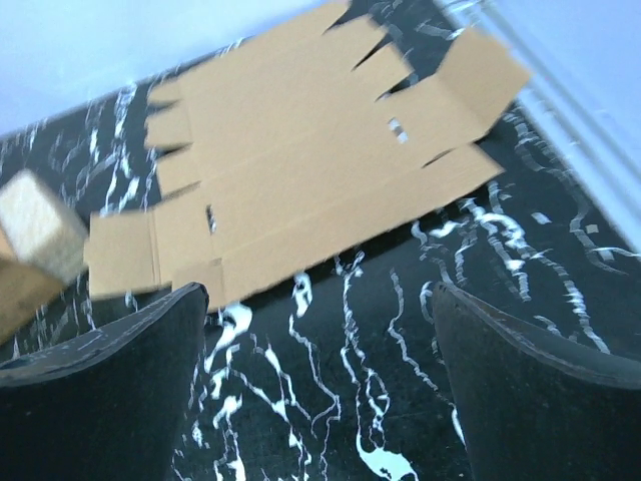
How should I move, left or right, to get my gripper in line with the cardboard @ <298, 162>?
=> left
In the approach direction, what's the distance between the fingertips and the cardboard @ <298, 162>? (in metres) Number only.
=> 0.192
